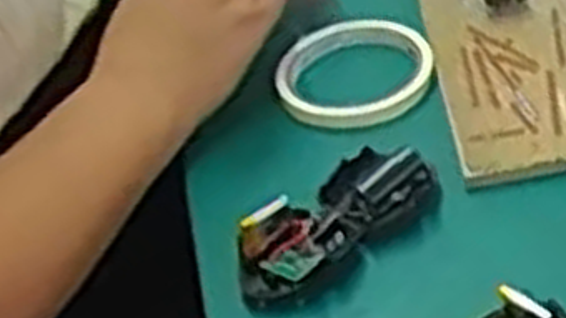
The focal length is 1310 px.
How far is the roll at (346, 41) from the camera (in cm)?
75.9
